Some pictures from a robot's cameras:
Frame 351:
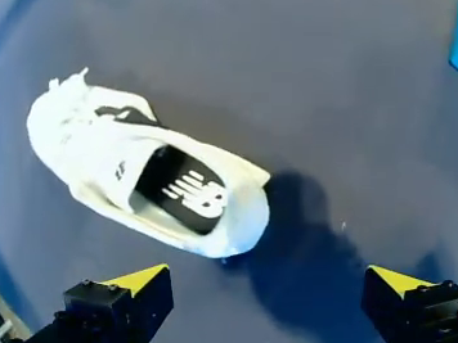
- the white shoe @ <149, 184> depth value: 23.1cm
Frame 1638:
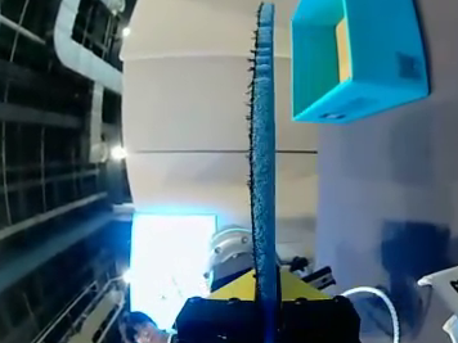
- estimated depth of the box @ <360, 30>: 31.2cm
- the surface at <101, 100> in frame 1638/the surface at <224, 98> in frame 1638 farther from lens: the surface at <101, 100> in frame 1638
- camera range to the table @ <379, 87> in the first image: 25.0cm
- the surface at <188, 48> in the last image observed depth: 169.6cm
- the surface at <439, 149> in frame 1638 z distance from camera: 30.4cm
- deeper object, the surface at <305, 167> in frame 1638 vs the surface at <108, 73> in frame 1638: the surface at <108, 73> in frame 1638
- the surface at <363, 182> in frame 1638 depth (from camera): 56.0cm
